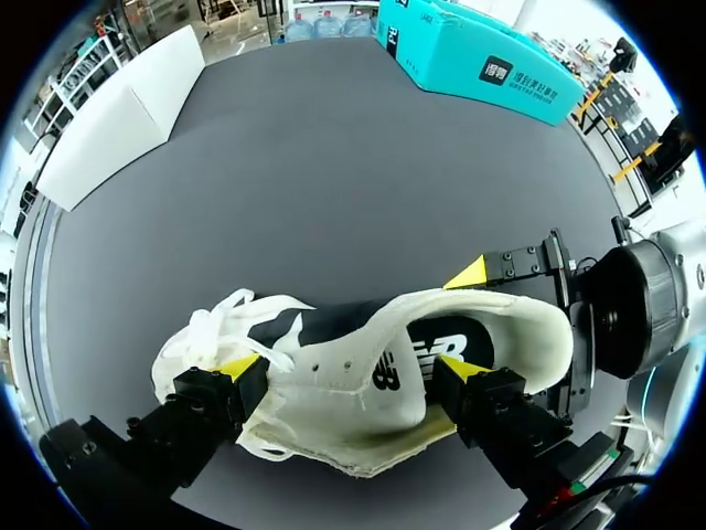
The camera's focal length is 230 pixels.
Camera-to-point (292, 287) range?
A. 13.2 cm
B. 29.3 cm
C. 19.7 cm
C.
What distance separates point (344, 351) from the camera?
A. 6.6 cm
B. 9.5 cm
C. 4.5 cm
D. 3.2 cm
B.
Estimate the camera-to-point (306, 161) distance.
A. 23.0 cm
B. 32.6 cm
A.
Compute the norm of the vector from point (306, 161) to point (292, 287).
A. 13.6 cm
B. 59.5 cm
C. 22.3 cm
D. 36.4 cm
A.
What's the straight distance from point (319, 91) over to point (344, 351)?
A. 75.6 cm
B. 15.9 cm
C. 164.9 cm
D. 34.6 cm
D.
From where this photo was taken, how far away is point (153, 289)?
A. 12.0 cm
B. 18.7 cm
B.
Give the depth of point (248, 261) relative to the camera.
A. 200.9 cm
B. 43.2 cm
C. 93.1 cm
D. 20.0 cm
D.
